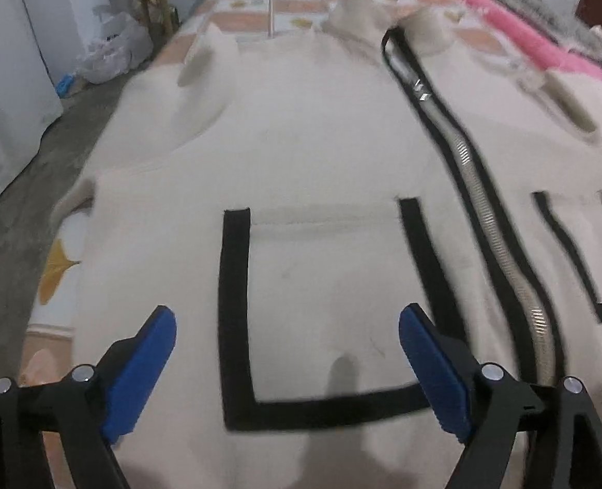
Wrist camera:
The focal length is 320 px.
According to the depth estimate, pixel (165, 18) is 1003 mm from the camera.
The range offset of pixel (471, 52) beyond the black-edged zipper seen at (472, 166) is 147 mm.
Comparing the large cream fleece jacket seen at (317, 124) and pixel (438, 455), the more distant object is the large cream fleece jacket seen at (317, 124).
